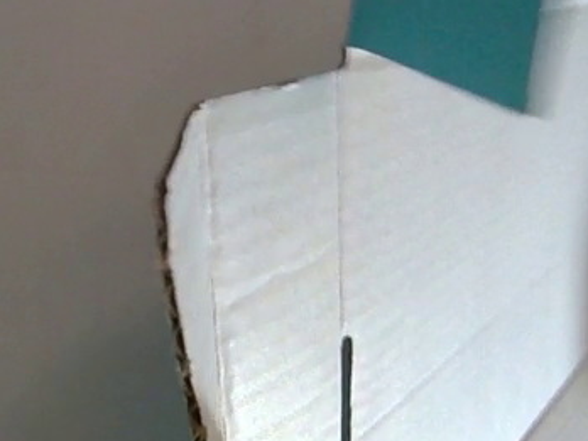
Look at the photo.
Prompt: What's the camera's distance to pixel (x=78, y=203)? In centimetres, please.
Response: The camera is 20.9 centimetres from pixel (x=78, y=203).

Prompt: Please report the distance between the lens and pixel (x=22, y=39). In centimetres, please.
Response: Pixel (x=22, y=39) sits about 22.5 centimetres away.

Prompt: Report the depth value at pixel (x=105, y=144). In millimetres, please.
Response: Depth: 224 millimetres.

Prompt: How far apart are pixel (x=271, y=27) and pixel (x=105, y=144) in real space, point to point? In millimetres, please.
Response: My estimate is 98 millimetres.

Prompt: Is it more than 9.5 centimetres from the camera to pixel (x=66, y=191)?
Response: yep

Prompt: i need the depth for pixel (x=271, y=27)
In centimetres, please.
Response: Close to 28.5 centimetres.

